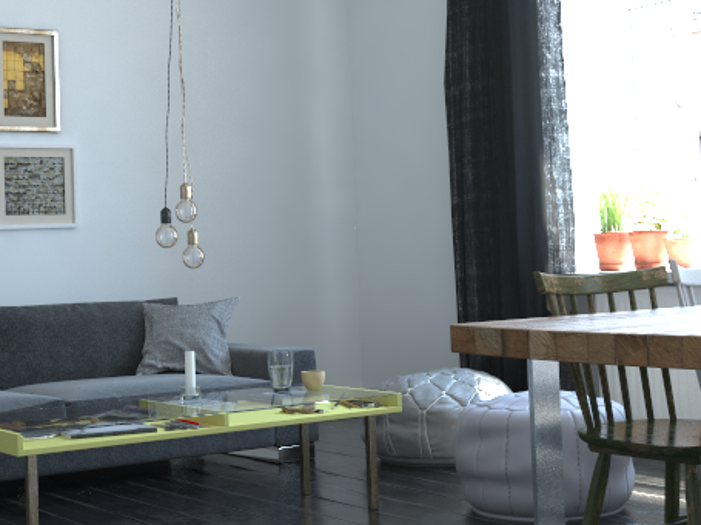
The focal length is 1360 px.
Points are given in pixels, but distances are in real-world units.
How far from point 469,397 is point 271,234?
1.96 meters

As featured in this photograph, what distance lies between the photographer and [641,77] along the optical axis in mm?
6430

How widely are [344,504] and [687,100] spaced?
2596mm

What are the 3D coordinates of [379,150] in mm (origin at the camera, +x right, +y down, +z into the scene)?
(157, -609, 7317)

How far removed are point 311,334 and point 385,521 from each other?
2851mm

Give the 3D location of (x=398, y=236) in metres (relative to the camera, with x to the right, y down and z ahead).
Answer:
(0.25, -0.14, 7.21)

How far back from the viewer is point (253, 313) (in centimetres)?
714

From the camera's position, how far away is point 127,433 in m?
4.20

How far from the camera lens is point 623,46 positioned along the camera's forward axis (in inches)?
256

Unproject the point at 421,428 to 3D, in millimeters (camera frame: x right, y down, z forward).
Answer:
(287, 675, 5593)

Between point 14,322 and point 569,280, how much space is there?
10.8 feet

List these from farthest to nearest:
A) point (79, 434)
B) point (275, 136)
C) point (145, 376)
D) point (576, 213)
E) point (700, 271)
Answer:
1. point (275, 136)
2. point (576, 213)
3. point (145, 376)
4. point (79, 434)
5. point (700, 271)

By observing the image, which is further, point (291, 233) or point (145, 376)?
point (291, 233)

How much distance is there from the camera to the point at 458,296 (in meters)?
6.62

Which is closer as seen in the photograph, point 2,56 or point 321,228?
point 2,56

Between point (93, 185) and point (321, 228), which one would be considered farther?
point (321, 228)

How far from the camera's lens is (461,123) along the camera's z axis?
6.51 metres

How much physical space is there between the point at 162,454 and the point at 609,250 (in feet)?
7.28

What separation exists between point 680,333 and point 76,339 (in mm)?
3965

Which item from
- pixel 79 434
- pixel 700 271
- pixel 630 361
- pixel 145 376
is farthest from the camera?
pixel 145 376

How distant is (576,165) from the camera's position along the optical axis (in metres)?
6.37

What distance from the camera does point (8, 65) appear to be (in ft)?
20.9

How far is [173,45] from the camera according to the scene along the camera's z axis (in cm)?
689
